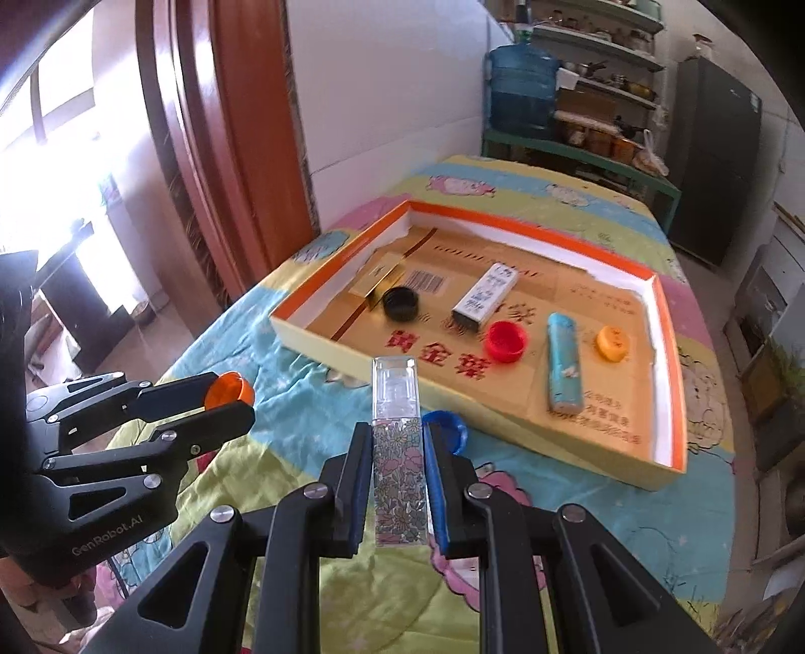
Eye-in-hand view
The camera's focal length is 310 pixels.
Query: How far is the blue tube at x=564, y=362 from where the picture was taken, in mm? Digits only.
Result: 194
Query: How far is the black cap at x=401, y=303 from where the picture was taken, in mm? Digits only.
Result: 242
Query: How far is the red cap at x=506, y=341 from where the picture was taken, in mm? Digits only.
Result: 219
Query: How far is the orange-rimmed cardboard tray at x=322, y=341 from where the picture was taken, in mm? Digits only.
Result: 194
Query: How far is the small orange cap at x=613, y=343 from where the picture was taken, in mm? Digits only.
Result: 201
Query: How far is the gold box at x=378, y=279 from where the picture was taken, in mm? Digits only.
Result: 250
